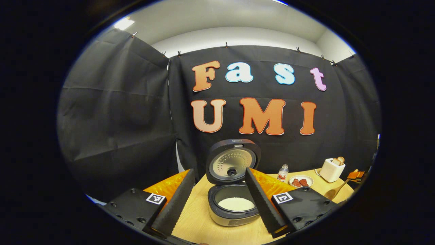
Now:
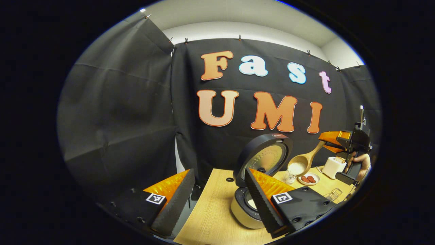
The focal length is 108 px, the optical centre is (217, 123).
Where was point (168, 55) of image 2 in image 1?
[164, 70]
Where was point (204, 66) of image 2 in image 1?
[195, 78]
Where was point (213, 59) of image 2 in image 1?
[202, 70]
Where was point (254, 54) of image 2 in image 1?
[240, 61]
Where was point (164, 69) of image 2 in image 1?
[161, 84]
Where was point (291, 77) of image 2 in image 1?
[278, 78]
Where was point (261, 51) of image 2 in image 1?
[246, 56]
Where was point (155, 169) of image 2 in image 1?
[157, 170]
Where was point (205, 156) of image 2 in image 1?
[202, 159]
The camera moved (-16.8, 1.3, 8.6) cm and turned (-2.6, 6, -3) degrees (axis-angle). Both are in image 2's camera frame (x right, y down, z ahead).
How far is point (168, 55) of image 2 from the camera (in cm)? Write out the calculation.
In image 1: (164, 70)
Lens distortion: too large to triangulate
Depth ≈ 78.0 cm
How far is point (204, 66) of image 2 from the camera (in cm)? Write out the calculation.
In image 1: (195, 78)
Lens distortion: too large to triangulate
Depth ≈ 81.7 cm
